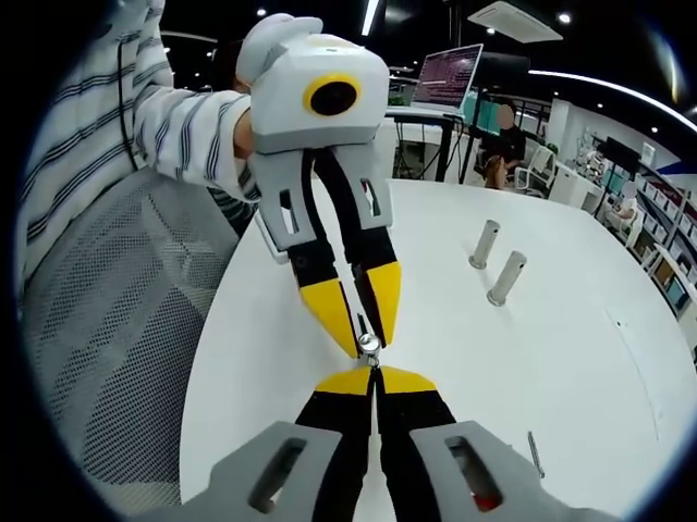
Question: What's the range from the camera to the surface at column 442, row 216? In inches, please. A rough figure will do. Digits only.
Answer: 15

Question: How far are the surface at column 174, row 214 and the surface at column 454, row 401 from each other? In inches, please. A rough figure will do. Digits only.
Answer: 14

Question: Range to the surface at column 268, row 117? In inches, please. A rough figure will do. Digits only.
Answer: 3

Question: In this picture, how far from the camera is the surface at column 502, row 405? In inches, please. A rough figure will do. Digits only.
Answer: 6

Question: Measure how much further back the surface at column 515, row 226 is relative to the surface at column 454, row 401. In inches, please. A rough figure will do. Digits only.
Answer: 9

